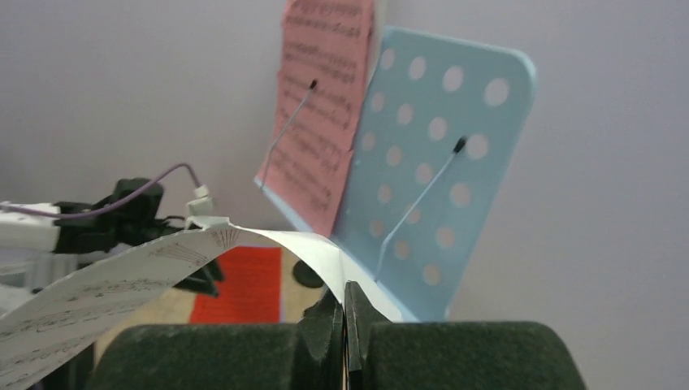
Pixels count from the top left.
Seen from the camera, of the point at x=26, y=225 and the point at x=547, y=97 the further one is the point at x=547, y=97.
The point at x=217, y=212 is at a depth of 40.7 inches.
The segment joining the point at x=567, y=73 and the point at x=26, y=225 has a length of 34.4 inches.
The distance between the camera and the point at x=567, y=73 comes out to 23.0 inches.
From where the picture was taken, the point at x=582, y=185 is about 23.0 inches away.
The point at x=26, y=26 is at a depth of 24.4 inches.
